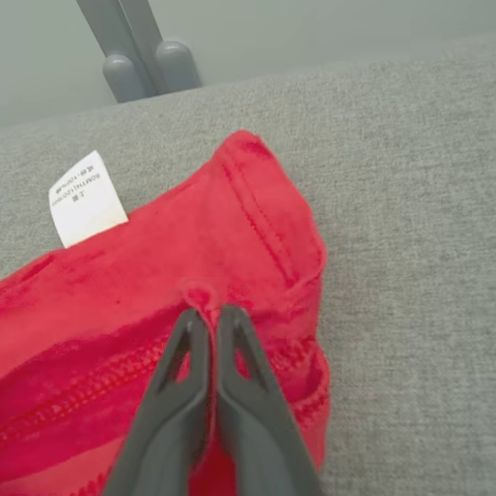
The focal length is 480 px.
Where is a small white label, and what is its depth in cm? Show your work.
Pixel: (84, 204)
Edges: (51, 211), (112, 185)
Size in the image = √((112 - 51)² + (211 - 185)²) = 66 px
Real size ≈ 2.5 cm
Depth = focal length · real size / size in the image = 480 · 2.5 / 66 = 18.2 cm
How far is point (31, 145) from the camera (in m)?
0.268
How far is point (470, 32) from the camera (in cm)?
45.7
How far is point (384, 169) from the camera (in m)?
0.172
